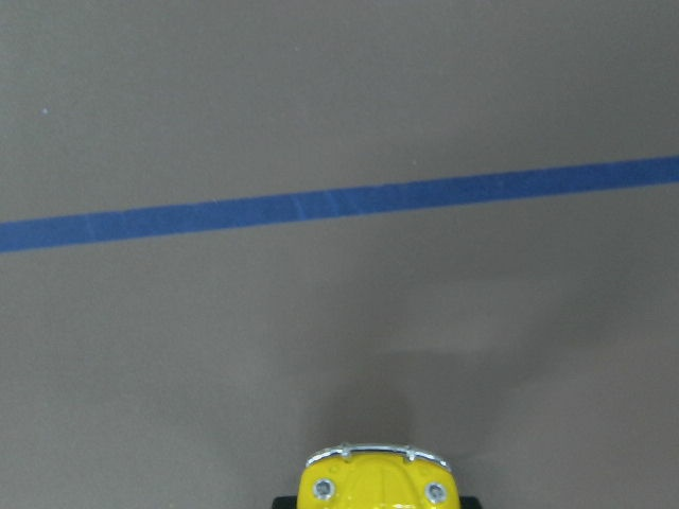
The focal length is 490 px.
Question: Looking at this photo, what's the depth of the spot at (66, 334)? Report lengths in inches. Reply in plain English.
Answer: It's roughly 6.7 inches from the lens.

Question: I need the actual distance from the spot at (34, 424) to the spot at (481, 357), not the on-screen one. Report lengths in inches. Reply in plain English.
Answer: approx 6.2 inches

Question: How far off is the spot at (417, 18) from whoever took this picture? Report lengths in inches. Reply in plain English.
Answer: About 7.1 inches from the camera.

